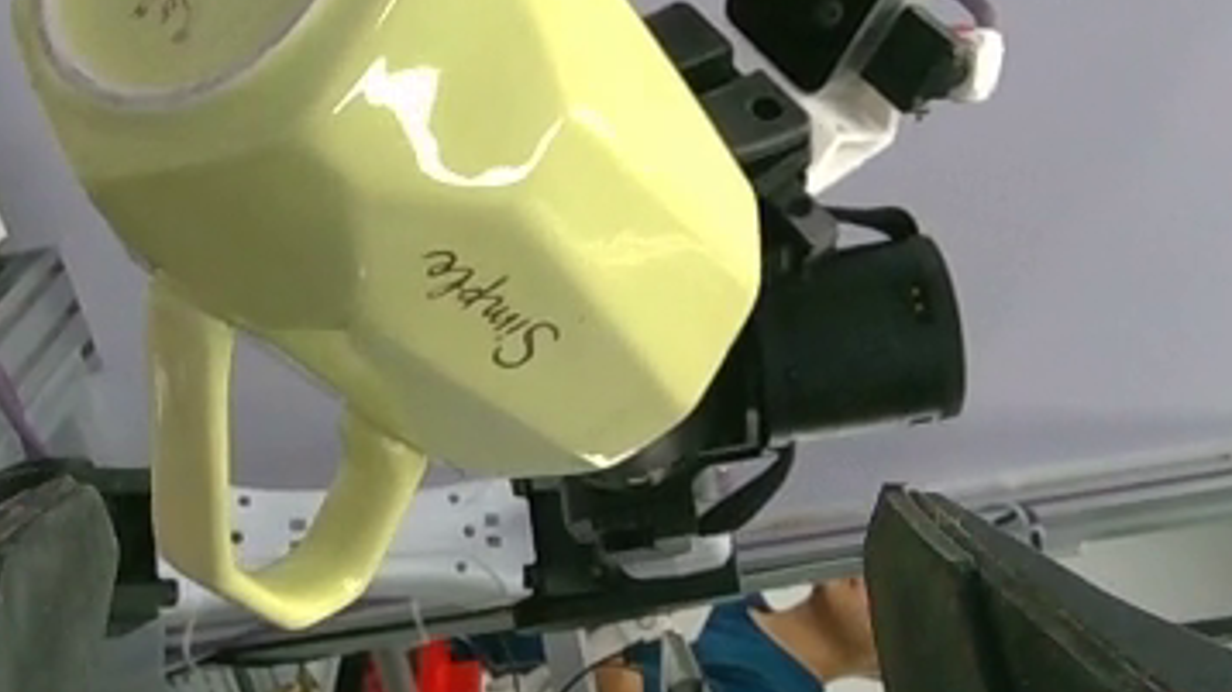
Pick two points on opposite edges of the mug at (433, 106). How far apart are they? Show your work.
Actual span ≈ 7.9 cm
Endpoints: (137, 264), (630, 3)
Span in pixels = √((630 - 137)² + (264 - 3)²) = 558 px
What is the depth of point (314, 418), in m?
0.923
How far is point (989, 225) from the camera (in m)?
0.839
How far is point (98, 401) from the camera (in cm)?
91.0
